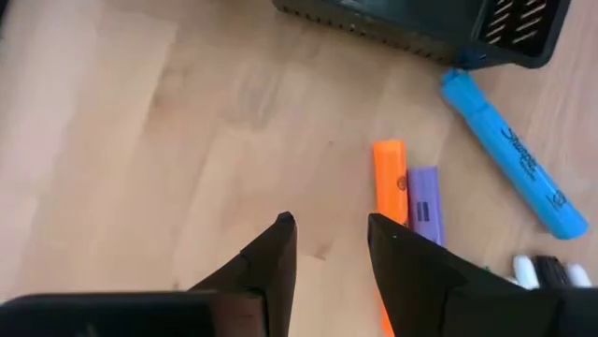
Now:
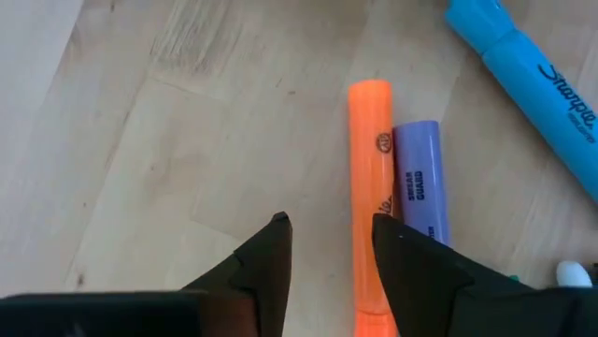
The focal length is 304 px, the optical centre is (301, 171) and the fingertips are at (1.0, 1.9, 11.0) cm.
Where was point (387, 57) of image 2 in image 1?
[399, 117]
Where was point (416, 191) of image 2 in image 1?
[423, 215]
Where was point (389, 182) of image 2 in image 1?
[404, 210]
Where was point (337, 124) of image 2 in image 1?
[365, 168]
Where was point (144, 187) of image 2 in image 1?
[220, 217]
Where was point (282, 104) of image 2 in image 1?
[324, 152]
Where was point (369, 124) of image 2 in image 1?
[390, 171]
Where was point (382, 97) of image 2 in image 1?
[398, 152]
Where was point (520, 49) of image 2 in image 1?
[490, 117]
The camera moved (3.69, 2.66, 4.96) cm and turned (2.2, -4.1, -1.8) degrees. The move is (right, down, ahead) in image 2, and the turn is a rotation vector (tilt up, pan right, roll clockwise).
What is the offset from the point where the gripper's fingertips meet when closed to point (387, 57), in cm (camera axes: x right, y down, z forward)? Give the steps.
In image 1: (399, 117)
Lens distortion: small
With the camera's turn undone = (399, 117) rotated by (-2.2, 4.1, 1.8) degrees = (424, 131)
Disparity in y = 131 − 57 = 74 px
Pixels from centre = 131 − 171 = -40 px
Depth = (focal length × move down − pixels from centre × move ahead) / disparity = (304 × 2.66 − (-40) × 4.96) / 74 = (808.64 − (-198.4)) / 74 = 1007.04 / 74 = 13.6 cm
Right of the camera = (x − centre x) × depth / focal length = (387 − 301) × 13.6 / 304 = 3.8 cm
Down from the camera = (y − centre y) × depth / focal length = (57 − 171) × 13.6 / 304 = -5.1 cm
From the fingertips = (right, down, depth) − fingertips = (3.8, -5.1, 13.6) − (1.0, 1.9, 11.0) = (2.8, -7.0, 2.6) cm
Between the fingers? no
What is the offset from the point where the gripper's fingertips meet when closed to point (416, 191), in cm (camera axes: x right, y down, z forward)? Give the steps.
In image 1: (423, 215)
Lens distortion: small
With the camera's turn undone = (423, 215) rotated by (-2.2, 4.1, 1.8) degrees = (448, 233)
Disparity in y = 233 − 191 = 42 px
Pixels from centre = 233 − 171 = 62 px
Depth = (focal length × move down − pixels from centre × move ahead) / disparity = (304 × 2.66 − 62 × 4.96) / 42 = (808.64 − 307.52) / 42 = 501.12 / 42 = 11.9 cm
Right of the camera = (x − centre x) × depth / focal length = (416 − 301) × 11.9 / 304 = 4.5 cm
Down from the camera = (y − centre y) × depth / focal length = (191 − 171) × 11.9 / 304 = 0.8 cm
From the fingertips = (right, down, depth) − fingertips = (4.5, 0.8, 11.9) − (1.0, 1.9, 11.0) = (3.5, -1.1, 0.9) cm
Between the fingers? maybe
